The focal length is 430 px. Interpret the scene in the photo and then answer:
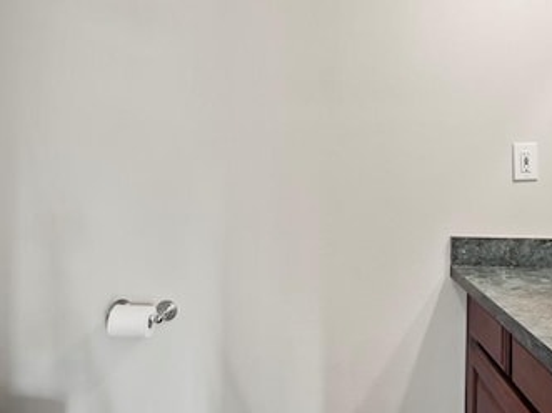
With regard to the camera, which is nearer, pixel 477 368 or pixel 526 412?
pixel 526 412

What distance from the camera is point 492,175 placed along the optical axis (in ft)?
4.61

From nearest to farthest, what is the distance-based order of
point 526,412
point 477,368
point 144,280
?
point 526,412 → point 477,368 → point 144,280

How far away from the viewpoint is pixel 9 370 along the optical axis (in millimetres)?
1677

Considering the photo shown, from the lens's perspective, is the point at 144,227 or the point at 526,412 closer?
the point at 526,412

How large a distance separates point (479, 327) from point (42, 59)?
1.70m

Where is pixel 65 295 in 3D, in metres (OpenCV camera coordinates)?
(-0.71, 0.30, 1.62)

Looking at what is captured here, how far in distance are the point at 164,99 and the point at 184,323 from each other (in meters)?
0.78

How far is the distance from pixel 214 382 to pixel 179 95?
100cm

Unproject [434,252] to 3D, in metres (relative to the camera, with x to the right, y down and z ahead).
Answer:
(0.55, 0.15, 1.46)

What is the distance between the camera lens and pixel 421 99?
141cm

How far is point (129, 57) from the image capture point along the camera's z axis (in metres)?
1.51

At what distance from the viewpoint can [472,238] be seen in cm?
143

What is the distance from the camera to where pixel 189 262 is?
156 centimetres

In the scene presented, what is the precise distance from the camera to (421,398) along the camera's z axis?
1507 mm

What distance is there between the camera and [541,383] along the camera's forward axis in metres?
0.92

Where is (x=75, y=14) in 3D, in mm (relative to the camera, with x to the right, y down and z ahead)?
(-681, -674, 1518)

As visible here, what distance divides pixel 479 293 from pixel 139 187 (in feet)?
3.75

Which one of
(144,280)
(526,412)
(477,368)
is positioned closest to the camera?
(526,412)

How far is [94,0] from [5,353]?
50.1 inches

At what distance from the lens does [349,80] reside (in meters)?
1.43

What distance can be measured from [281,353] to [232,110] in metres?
0.86
